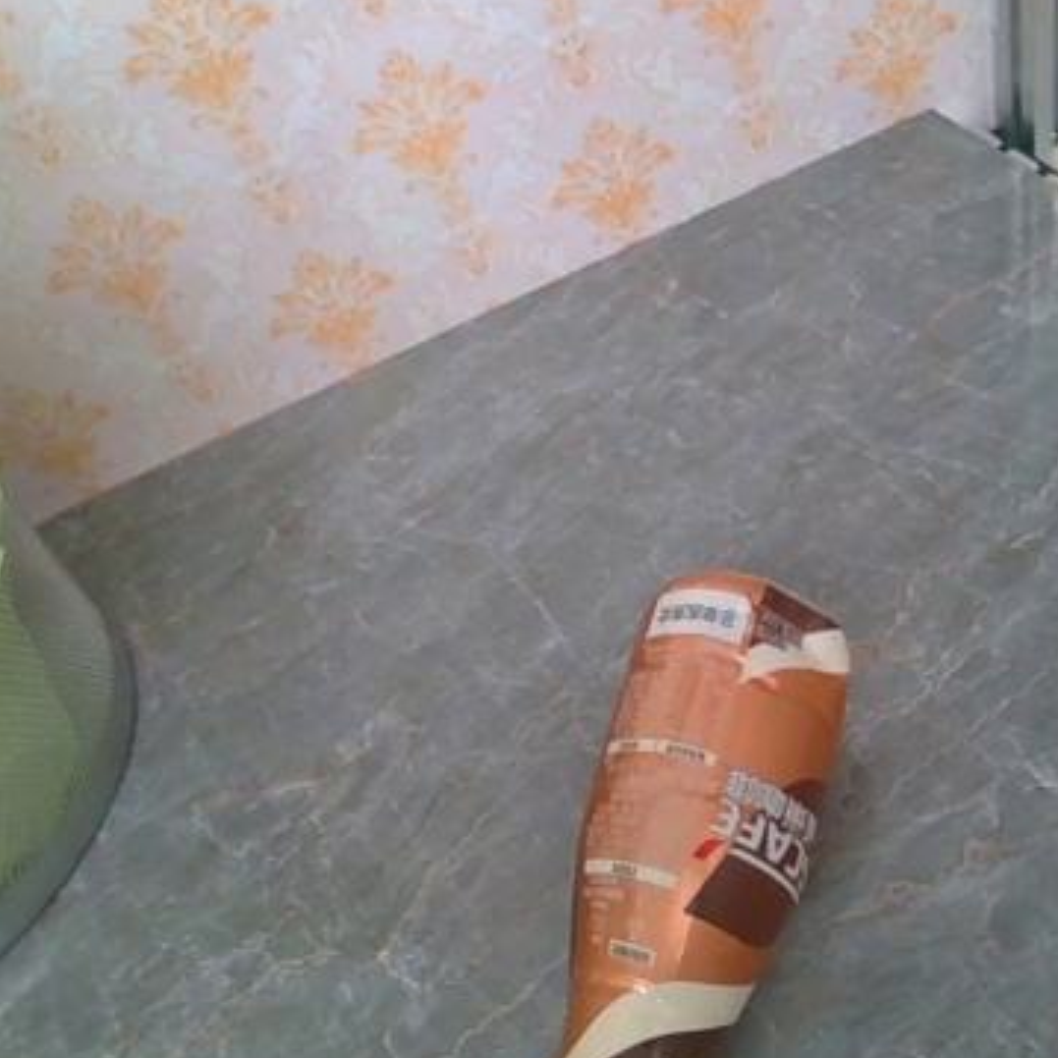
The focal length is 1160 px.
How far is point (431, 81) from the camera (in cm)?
47.8
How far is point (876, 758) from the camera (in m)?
0.330
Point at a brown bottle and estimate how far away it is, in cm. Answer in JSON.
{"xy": [729, 717], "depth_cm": 28.4}
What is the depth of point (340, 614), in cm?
43.9
